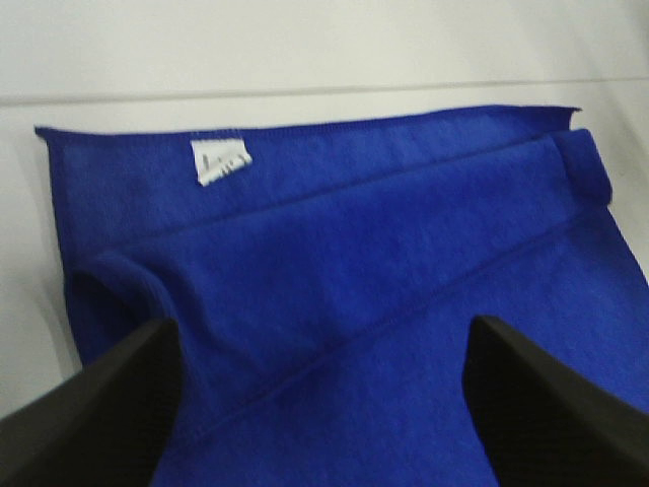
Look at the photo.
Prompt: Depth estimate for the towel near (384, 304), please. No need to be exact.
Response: 9 inches.

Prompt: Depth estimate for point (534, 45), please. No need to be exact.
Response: 16 inches.

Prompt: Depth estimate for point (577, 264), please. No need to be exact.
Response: 13 inches.

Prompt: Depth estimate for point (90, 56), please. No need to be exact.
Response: 9 inches.

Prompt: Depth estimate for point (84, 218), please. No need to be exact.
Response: 8 inches.

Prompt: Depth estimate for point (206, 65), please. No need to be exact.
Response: 10 inches.

